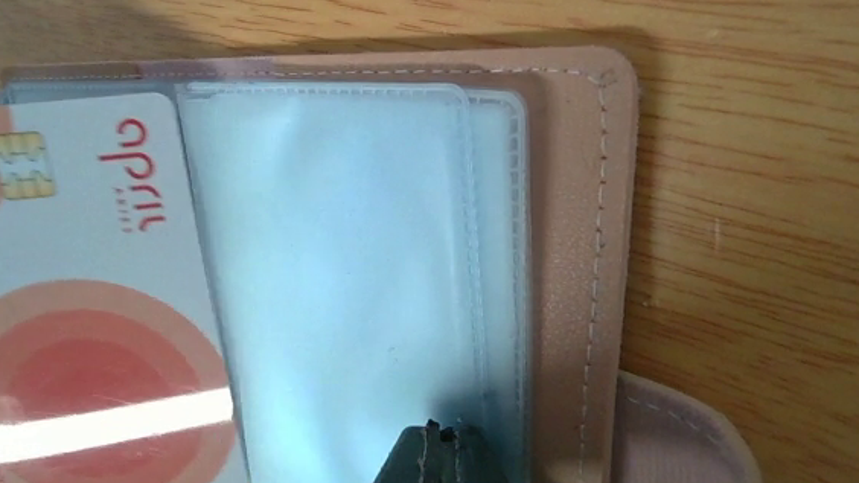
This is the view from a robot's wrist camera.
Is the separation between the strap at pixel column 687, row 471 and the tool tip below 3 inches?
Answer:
yes
